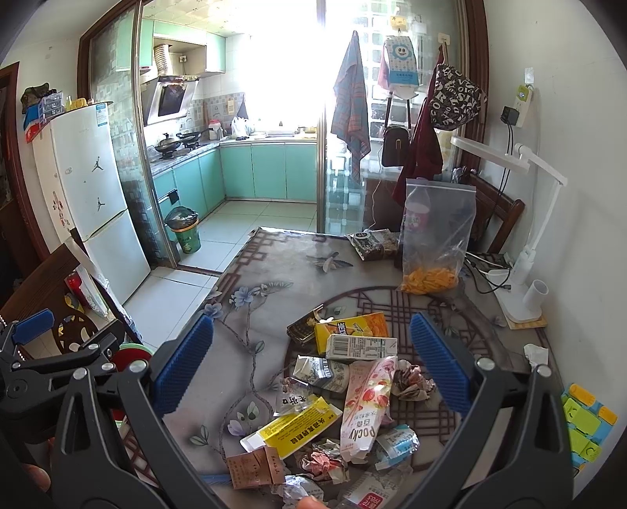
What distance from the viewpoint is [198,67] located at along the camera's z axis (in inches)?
82.86

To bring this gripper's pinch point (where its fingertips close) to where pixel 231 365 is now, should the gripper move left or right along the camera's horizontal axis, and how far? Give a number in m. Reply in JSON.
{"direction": "left", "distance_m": 0.152}

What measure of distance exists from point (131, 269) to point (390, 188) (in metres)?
1.911

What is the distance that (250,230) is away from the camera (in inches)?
91.28

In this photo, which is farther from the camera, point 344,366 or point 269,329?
point 269,329

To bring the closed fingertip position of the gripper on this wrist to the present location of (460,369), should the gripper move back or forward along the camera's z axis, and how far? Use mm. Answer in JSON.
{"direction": "back", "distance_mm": 63}

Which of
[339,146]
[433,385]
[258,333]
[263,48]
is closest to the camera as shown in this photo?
[433,385]

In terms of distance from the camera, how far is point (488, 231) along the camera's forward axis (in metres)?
0.751

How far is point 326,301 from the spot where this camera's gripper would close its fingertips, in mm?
419

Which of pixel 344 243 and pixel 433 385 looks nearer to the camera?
pixel 433 385

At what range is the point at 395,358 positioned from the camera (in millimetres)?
320

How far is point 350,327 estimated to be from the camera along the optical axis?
1.370ft

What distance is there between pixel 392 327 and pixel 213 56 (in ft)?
11.031

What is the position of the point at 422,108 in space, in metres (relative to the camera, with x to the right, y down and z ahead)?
(0.469, -0.584, 0.827)

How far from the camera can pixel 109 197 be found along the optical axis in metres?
1.215

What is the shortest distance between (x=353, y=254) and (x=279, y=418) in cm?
48.8

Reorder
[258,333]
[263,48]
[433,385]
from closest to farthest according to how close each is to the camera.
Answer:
1. [433,385]
2. [258,333]
3. [263,48]

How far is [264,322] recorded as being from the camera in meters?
0.485

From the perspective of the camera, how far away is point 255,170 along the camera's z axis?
2.703 metres

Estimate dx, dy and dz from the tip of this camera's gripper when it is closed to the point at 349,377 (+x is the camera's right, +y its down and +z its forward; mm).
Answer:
(57, 170, 205)

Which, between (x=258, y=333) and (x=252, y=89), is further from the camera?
(x=252, y=89)

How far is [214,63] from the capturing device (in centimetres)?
221.1

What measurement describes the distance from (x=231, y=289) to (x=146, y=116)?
2409mm

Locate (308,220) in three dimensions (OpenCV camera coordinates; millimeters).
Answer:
(-38, -255, 2458)

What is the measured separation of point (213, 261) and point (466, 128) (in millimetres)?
1981

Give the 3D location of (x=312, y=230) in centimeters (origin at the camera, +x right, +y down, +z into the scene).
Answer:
(0.6, -14.9, 229.9)

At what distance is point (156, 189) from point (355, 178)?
1.700 metres
